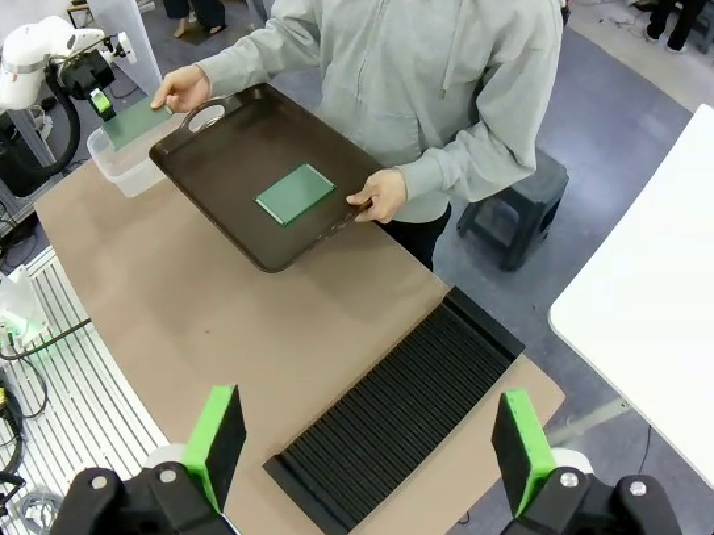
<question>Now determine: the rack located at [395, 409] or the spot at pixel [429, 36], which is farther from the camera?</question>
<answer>the rack located at [395, 409]</answer>
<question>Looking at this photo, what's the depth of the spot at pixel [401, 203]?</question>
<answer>roughly 806 millimeters</answer>
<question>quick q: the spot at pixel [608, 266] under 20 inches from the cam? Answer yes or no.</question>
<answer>no</answer>
